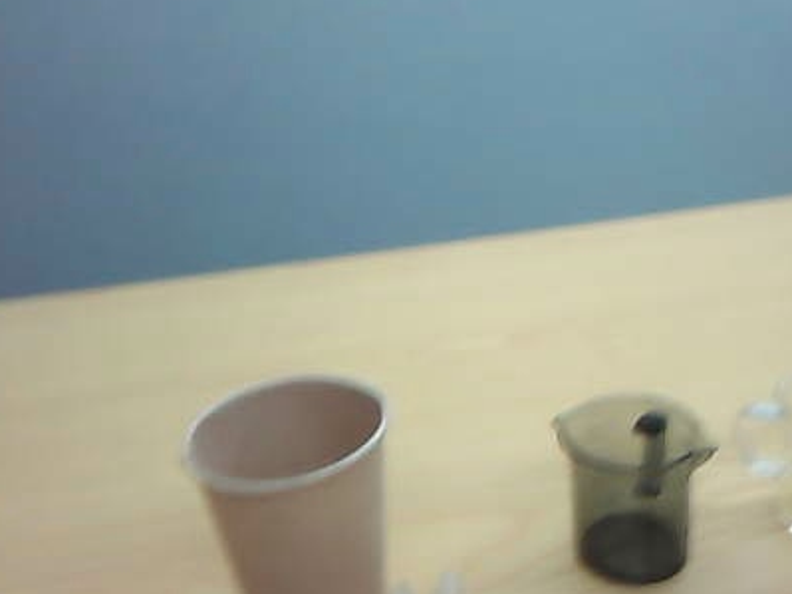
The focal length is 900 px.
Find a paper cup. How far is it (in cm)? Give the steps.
Location: (280, 455)
Edges: (215, 519), (382, 519)
Apparent size = 382 − 215 = 167 px
Physical size ≈ 6.0 cm
Depth = focal length × physical size / apparent size = 900 × 6.0 / 167 = 32.3 cm
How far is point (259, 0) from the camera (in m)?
0.652
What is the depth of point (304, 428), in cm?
36.4
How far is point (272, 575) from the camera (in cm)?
32.2
